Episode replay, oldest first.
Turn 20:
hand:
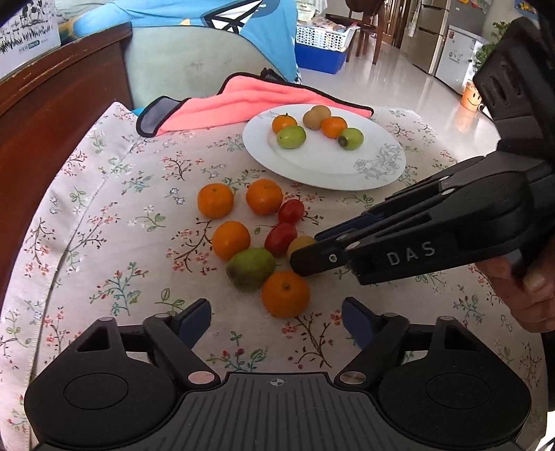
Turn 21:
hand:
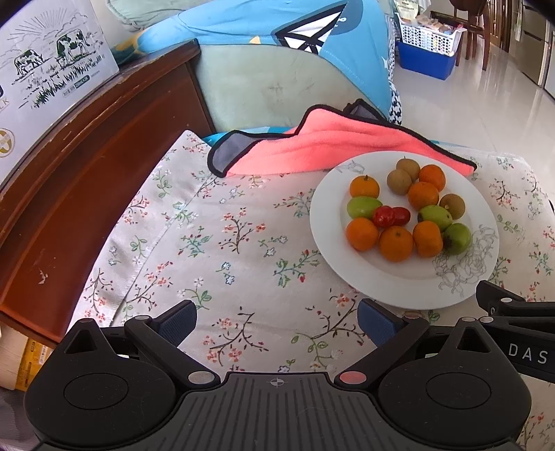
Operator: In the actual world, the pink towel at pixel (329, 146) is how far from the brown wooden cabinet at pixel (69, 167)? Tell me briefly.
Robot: Roughly 0.313 metres in a straight line.
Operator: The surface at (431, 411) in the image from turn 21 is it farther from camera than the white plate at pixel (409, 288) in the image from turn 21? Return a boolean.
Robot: False
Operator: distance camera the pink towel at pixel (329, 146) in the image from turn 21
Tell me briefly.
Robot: Roughly 0.309 metres.
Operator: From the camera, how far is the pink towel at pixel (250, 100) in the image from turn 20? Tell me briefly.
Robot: Roughly 0.345 metres from the viewpoint.
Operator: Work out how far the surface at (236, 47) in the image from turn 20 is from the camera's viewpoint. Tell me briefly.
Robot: About 0.347 metres.
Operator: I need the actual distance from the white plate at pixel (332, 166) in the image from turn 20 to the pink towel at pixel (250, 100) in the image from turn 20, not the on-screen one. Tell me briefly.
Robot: Close to 0.175 metres.
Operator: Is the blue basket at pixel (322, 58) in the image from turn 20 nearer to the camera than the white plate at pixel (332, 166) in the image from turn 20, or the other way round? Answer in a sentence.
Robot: The white plate is the nearer one.
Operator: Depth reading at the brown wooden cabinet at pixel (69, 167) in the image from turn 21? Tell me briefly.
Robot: 0.207 metres from the camera.
